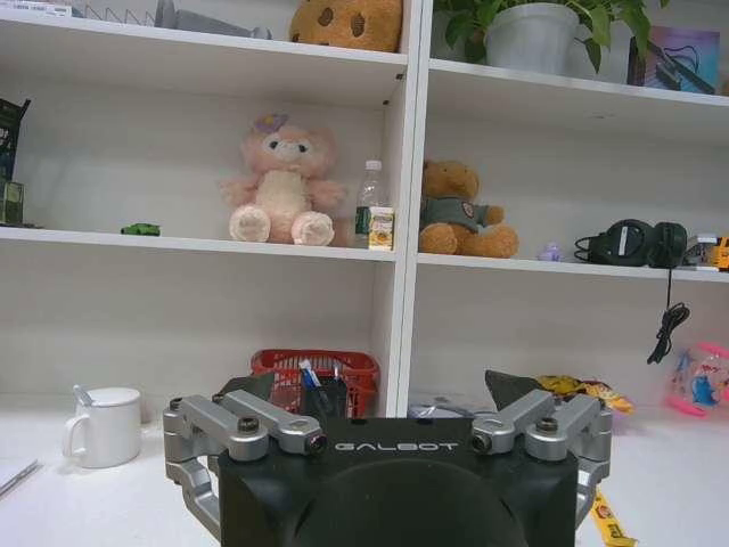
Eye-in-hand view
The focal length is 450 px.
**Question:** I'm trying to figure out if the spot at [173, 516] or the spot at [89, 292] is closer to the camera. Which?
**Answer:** spot at [173, 516]

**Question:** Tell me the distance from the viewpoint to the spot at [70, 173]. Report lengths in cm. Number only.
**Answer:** 93.6

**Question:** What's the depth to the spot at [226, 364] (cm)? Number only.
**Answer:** 99.2

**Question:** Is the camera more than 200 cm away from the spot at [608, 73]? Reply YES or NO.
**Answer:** NO

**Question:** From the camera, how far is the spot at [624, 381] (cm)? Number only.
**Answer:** 111.4

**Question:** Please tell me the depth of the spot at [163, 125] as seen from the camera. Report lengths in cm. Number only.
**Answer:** 95.3

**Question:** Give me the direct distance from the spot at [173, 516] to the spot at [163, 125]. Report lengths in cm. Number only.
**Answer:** 76.9

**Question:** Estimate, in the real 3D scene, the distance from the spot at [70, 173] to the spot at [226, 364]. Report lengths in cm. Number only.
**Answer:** 52.3

